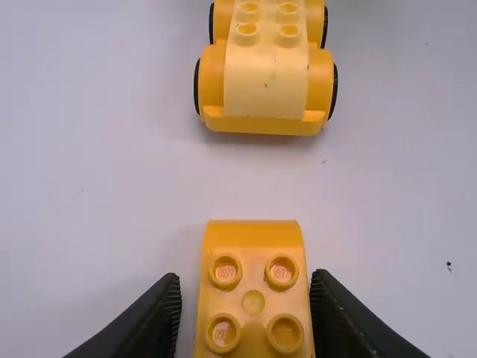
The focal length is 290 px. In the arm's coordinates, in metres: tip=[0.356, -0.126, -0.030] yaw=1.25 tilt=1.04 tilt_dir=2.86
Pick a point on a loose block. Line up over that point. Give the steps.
Loose block: pixel (253, 303)
Where the gripper would land: (246, 287)
Gap right in the image ≈ 0.003 m
Gap up in the image ≈ -0.008 m
Image right, in the arm's axes = (cos(yaw), sin(yaw)) = (cos(1.25), sin(1.25)) = (0.315, 0.949)
Image up, in the arm's axes = (-sin(yaw), cos(yaw)) = (-0.949, 0.315)
Move = gap right × image right + gap up × image up = 0.003 × (0.315, 0.949) + (-0.008) × (-0.949, 0.315) = (0.009, 0.000) m
Target = tip + move = (0.356, -0.126) + (0.009, 0.000) = (0.365, -0.126) m
Distance to move = √(0.009² + 0.000²) = 0.009 m
Lined up before moving (within 0.02 m)? 0.009 < 0.02, so yes
